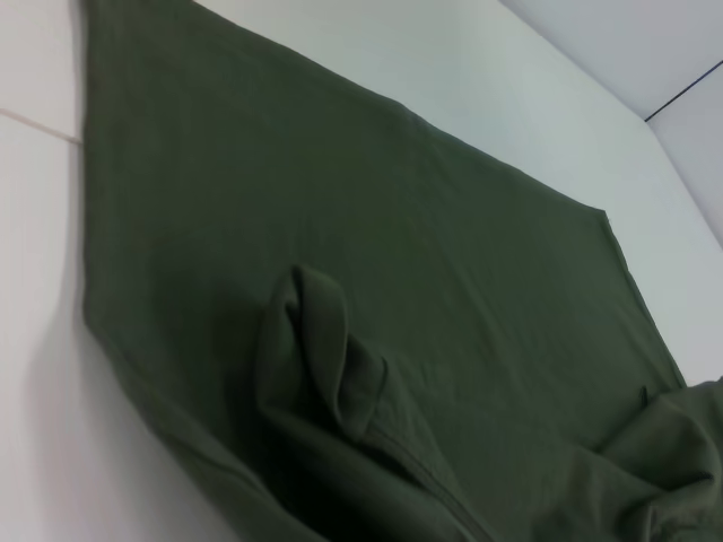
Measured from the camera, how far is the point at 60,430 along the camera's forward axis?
8.60 inches

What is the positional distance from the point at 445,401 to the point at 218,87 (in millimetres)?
205

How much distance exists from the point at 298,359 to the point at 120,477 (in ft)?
0.290

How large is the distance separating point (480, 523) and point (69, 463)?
184 millimetres

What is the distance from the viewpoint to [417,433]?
0.317 m

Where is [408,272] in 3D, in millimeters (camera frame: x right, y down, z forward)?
(31, -2, 393)

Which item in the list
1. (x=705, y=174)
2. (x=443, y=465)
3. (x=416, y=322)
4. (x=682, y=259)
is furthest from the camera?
(x=705, y=174)

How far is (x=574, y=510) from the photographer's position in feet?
1.210

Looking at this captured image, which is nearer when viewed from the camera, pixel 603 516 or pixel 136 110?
pixel 136 110

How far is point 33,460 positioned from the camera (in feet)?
0.684

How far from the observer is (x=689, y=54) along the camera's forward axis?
1016 millimetres

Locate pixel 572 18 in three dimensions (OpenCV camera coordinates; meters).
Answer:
(0.293, -0.346, 0.933)

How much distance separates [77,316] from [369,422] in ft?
0.415

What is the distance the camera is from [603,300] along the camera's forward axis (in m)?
0.556

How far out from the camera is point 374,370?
314 millimetres

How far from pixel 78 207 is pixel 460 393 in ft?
0.678

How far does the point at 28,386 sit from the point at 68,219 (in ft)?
0.240

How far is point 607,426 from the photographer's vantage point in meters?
0.445

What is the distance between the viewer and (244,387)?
0.269m

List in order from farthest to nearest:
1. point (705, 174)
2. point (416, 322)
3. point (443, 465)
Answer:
point (705, 174), point (416, 322), point (443, 465)

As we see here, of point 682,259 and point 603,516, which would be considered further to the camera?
point 682,259

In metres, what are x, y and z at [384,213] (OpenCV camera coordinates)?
(0.018, -0.037, 0.411)

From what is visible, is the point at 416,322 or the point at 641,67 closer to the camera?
the point at 416,322
